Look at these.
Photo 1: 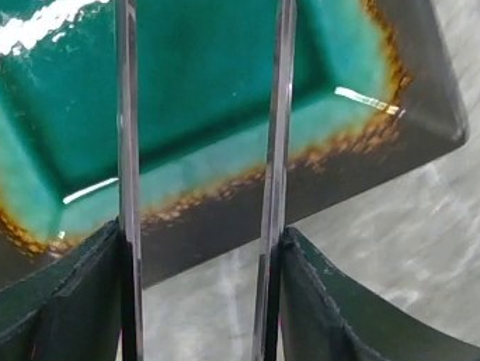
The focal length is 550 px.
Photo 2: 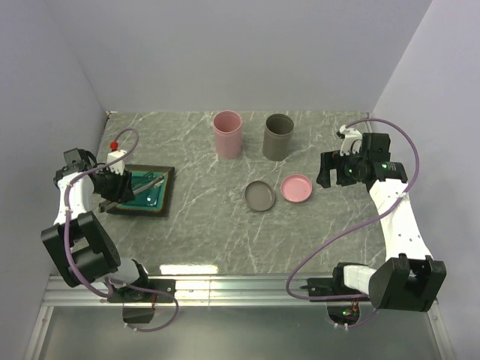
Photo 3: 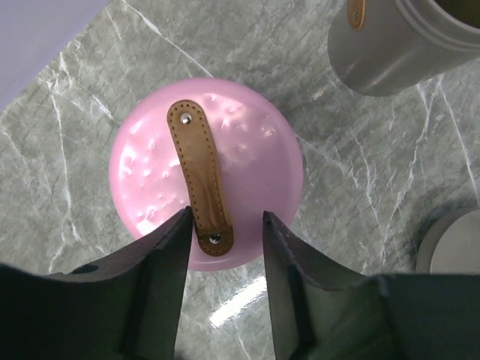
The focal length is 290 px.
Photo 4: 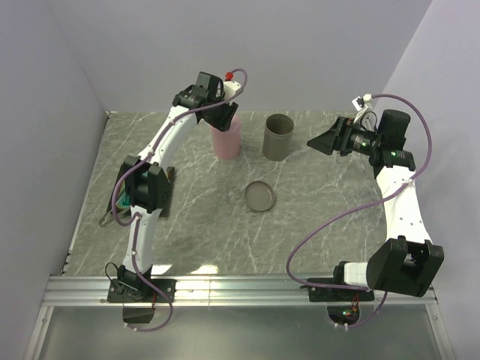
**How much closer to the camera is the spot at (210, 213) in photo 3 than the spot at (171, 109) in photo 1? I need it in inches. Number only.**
3.0

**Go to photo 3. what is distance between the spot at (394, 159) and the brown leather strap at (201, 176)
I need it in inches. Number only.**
9.6

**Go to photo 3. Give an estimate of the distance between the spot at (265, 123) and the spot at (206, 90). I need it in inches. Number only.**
1.4

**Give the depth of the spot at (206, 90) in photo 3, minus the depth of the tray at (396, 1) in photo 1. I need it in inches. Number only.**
-2.6

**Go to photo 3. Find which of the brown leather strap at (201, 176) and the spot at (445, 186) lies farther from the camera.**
spot at (445, 186)

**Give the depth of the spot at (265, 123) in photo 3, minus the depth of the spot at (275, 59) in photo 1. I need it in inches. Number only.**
-2.9

